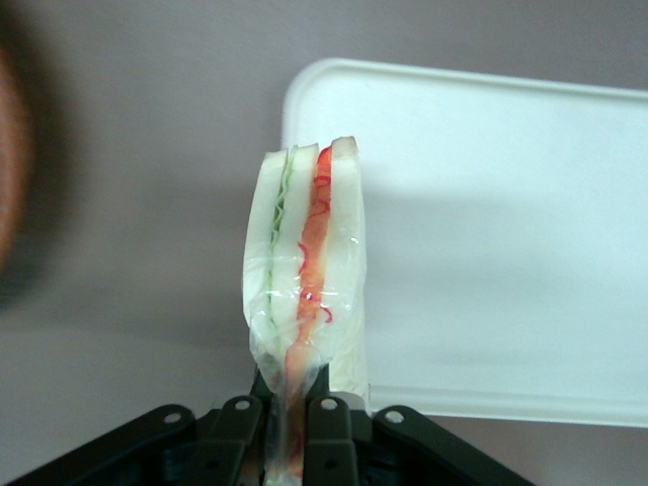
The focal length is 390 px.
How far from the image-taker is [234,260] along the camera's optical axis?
0.297 m

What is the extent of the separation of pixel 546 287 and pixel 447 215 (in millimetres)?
103

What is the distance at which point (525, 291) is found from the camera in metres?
0.308

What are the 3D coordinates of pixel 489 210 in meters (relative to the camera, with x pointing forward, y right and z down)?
(0.287, 0.119, -0.028)

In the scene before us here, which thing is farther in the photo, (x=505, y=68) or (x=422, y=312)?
(x=422, y=312)

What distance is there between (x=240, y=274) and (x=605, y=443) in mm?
364

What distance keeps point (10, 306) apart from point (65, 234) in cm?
7.9

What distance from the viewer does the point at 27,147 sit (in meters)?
0.259

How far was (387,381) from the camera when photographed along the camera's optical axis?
1.090 feet

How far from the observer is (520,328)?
1.045 ft

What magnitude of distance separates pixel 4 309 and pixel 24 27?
0.204 meters

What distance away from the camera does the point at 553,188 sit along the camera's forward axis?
28.3cm

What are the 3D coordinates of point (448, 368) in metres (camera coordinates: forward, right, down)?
(0.329, 0.102, 0.101)

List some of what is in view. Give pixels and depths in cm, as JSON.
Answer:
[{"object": "sandwich", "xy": [305, 294], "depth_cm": 13.6}]

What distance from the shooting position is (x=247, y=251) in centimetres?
14.7

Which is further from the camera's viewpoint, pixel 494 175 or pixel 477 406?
pixel 477 406

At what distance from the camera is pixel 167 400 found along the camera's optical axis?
33.6cm
